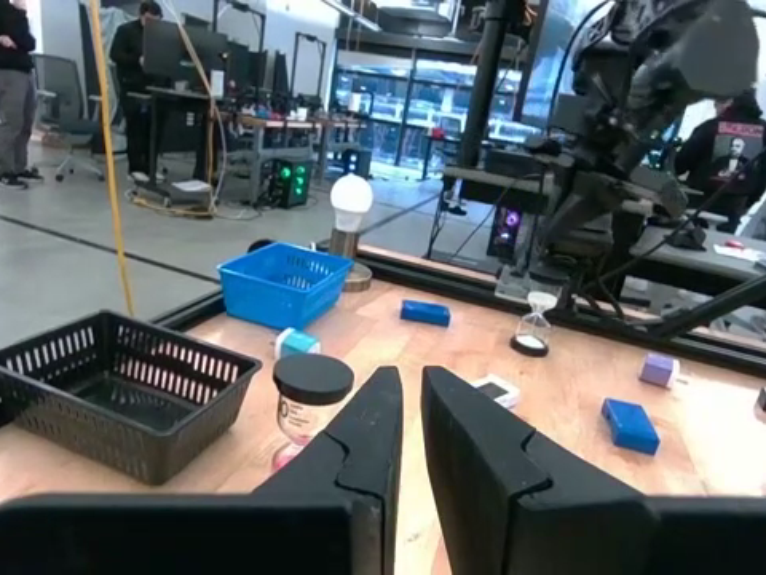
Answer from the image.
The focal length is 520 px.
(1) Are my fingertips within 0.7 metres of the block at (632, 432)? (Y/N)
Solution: Y.
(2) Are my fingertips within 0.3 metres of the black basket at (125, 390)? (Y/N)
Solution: N.
